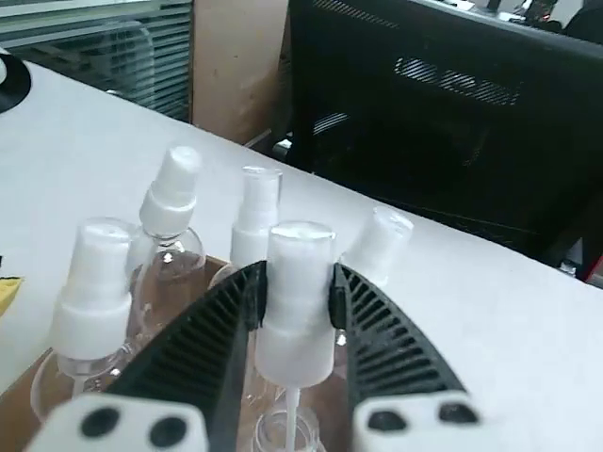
Q1. Please compute the straight-line distance between the surface at <424, 350> and the surface at <144, 242>. Report lengths in metres. No need to be exact.
A1. ~0.15 m

Q2. Depth estimate for the surface at <144, 242>, please. Report lengths in metres. No need to be exact.
A2. ~0.20 m

Q3. I'm trying to tell which is farther from the camera, the surface at <529, 152> or the surface at <424, 350>.
A3. the surface at <529, 152>

Q4. Need depth of the surface at <123, 132> from the camera. Report lengths in metres. No need to be exact.
A4. ~0.46 m

Q5. Find the distance between the surface at <433, 263> and the camera. Report lengths in metres. No need to be exact.
A5. ~0.38 m

Q6. How far apart are the surface at <433, 263> and the surface at <61, 344> in real space, point to point (metres)? No need to be exact.
A6. ~0.31 m

Q7. Find the depth of the surface at <345, 207>. Report lengths in metres. No need to be exact.
A7. ~0.43 m

Q8. What is the distance between the camera and the surface at <61, 344> (metres)? No need to be exact.
A8. ~0.13 m

